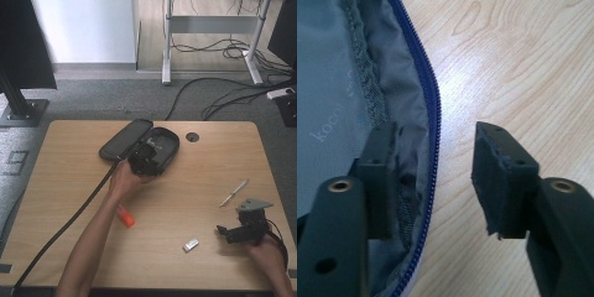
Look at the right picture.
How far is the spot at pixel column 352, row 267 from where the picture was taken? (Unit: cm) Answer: approx. 4.9 centimeters
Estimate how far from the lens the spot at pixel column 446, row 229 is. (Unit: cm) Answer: approx. 14.1 centimeters
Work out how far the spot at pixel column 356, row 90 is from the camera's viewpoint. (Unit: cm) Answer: approx. 14.4 centimeters
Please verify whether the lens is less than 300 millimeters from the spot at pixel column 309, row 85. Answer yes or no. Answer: yes
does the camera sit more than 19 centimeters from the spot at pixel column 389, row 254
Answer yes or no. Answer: no
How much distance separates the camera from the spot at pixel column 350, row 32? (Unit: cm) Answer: approx. 15.1 centimeters
